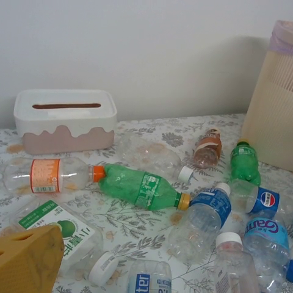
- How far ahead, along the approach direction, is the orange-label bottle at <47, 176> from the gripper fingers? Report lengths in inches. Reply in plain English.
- The forward distance from the fingertips along the tool axis to the orange-label bottle at <47, 176> is 10.1 inches.
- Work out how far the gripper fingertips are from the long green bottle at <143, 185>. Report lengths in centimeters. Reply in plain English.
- Right now, the long green bottle at <143, 185> is 31.7 centimeters from the gripper tips.
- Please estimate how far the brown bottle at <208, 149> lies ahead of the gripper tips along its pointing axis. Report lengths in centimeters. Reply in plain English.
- The remaining forward travel before the fingers are even with the brown bottle at <208, 149> is 39.6 centimeters.
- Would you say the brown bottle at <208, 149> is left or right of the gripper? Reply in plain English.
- The lateral correction needed for the brown bottle at <208, 149> is to the right.
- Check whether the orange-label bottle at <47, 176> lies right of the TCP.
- Nope
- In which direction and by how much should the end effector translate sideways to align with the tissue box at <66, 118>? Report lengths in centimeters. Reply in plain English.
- The left-right offset of the tissue box at <66, 118> with respect to the end effector is 21.1 centimeters to the left.
